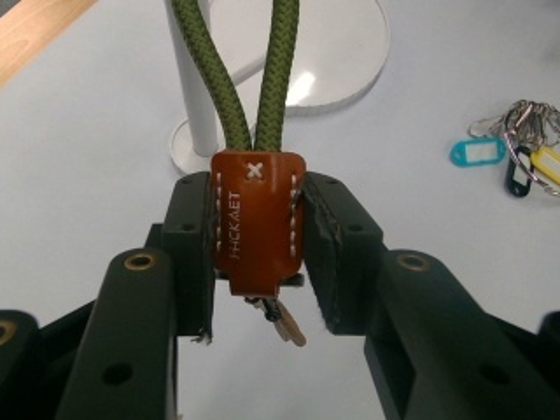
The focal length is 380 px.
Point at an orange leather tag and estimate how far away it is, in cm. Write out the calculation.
Position in the image: (256, 177)
Edges: (255, 296), (259, 153)
Size in the image = sqrt((259 - 255)^2 + (296 - 153)^2) = 143 px
Actual size: about 3.7 cm
Depth = focal length * actual size / size in the image = 380 * 3.7 / 143 = 9.8 cm
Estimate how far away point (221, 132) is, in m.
0.308
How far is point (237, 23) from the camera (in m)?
0.345
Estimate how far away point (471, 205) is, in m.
0.310
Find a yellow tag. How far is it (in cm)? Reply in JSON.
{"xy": [553, 165], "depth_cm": 31.5}
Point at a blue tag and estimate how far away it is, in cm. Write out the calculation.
Position in the image: (476, 153)
Edges: (450, 155), (504, 148)
Size in the image = sqrt((504 - 450)^2 + (155 - 148)^2) = 54 px
Actual size: about 4.7 cm
Depth = focal length * actual size / size in the image = 380 * 4.7 / 54 = 33.1 cm
